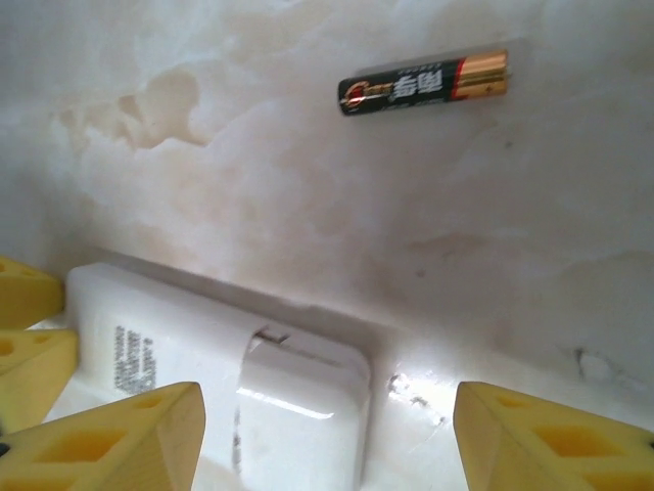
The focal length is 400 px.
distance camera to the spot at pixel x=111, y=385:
15.1 cm
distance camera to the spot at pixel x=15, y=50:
17.7 cm
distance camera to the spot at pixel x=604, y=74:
9.2 cm
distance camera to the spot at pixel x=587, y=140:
9.5 cm
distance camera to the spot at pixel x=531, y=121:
10.0 cm
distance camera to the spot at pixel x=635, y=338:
9.7 cm
